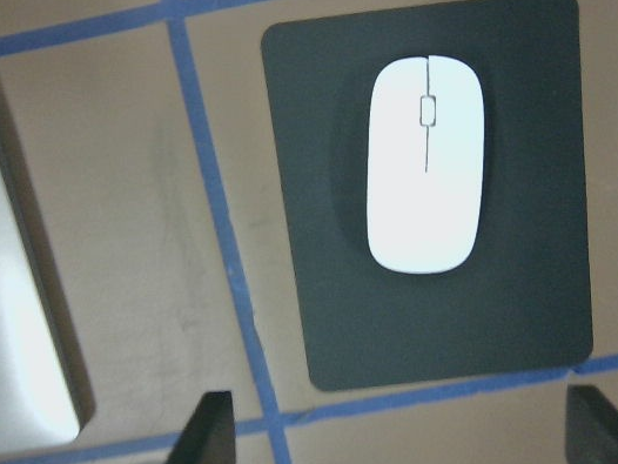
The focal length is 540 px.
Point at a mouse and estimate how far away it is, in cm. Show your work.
Location: (425, 150)
Opposite edges: (421, 272), (428, 55)
Apparent size = √((428 − 421)² + (272 − 55)²) = 217 px
Physical size ≈ 12.7 cm
Distance from the camera = focal length × physical size / apparent size = 540 × 12.7 / 217 = 31.6 cm
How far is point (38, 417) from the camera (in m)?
0.364
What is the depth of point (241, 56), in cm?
32.3
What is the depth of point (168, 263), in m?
0.349
